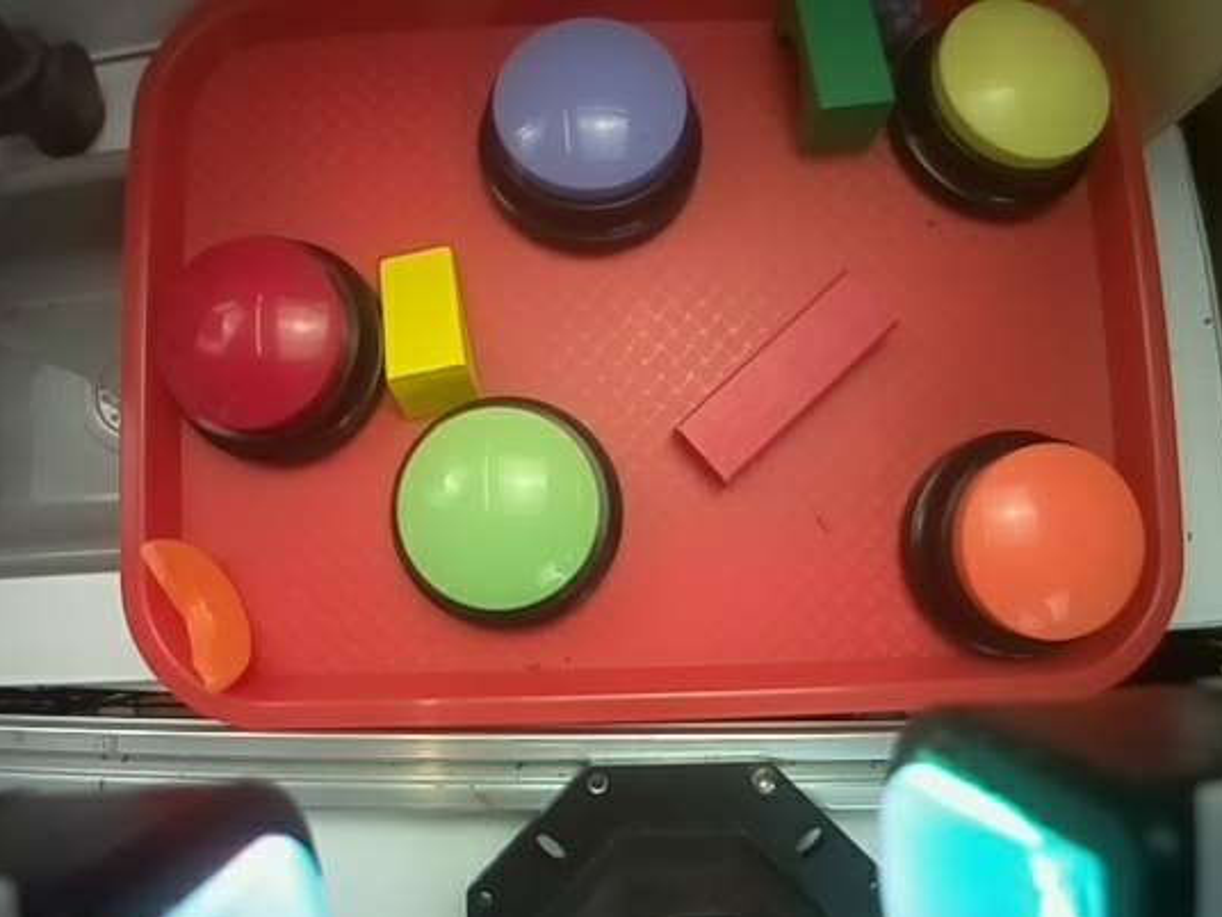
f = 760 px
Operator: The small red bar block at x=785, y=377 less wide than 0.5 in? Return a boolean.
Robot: False
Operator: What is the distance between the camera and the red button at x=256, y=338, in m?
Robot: 0.262
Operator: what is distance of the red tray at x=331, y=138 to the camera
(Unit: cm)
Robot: 30.0
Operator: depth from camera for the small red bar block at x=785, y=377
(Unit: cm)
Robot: 28.6
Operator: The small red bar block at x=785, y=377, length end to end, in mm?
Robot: 94
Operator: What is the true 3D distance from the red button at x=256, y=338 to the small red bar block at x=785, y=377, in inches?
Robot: 7.6
